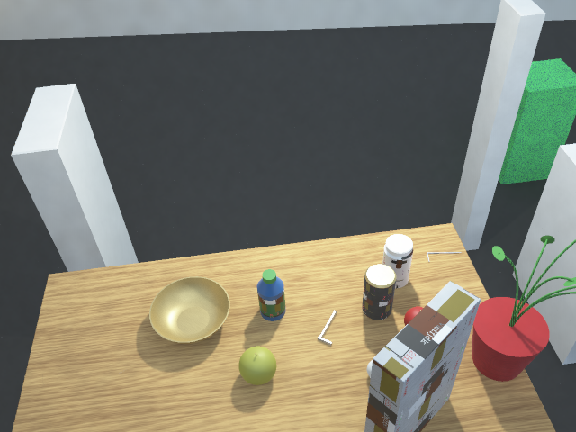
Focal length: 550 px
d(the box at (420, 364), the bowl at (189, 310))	0.63 meters.
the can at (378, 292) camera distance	1.17 meters.
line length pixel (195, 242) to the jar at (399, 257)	1.65 meters.
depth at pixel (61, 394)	1.14 meters.
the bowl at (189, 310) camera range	1.28 meters.
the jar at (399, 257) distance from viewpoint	1.23 meters.
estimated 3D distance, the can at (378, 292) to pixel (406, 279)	0.15 meters.
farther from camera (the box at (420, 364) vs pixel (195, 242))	Pixel (195, 242).
